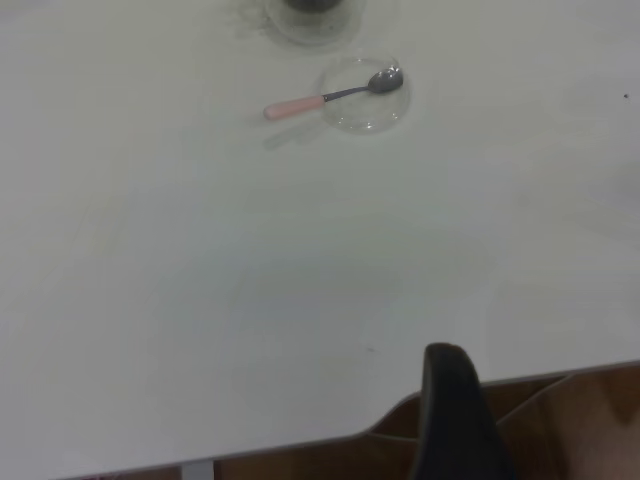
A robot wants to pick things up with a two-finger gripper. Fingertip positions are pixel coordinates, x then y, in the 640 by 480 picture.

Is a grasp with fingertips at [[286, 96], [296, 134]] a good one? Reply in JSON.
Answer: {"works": true}

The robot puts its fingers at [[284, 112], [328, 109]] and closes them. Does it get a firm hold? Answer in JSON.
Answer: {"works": false, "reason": "finger_hits_object"}

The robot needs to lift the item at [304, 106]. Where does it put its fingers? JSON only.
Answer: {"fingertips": [[293, 98], [301, 128]]}

